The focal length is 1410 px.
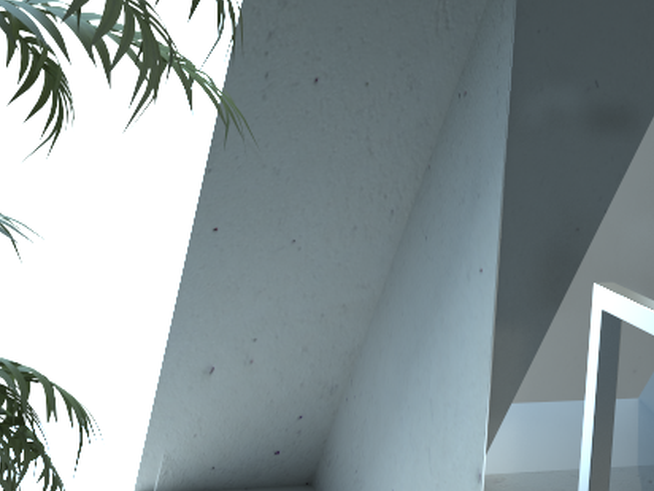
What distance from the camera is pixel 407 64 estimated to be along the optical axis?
8.30 ft

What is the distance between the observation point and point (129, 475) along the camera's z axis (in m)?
3.44

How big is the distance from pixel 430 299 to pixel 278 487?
0.96 meters

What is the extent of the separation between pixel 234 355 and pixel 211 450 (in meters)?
0.36

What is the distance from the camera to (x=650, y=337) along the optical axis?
6.36 feet

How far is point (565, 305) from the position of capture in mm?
2180

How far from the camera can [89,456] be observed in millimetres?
3538

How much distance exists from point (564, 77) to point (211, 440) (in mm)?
1472

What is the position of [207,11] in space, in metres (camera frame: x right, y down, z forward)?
(-0.22, -0.44, 2.61)

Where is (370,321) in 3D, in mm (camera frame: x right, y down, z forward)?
(95, 164, 3078)

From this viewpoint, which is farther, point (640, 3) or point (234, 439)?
point (234, 439)

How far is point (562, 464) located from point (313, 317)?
93cm

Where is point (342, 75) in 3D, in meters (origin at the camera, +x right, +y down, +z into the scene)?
(0.03, -0.31, 2.52)

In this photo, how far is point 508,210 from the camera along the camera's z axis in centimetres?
238

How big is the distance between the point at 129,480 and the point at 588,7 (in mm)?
1849

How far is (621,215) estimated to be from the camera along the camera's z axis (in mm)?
2007

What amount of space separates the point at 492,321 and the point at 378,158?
0.43 meters

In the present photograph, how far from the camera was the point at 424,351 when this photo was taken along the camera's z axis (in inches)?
109

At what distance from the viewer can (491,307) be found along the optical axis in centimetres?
245
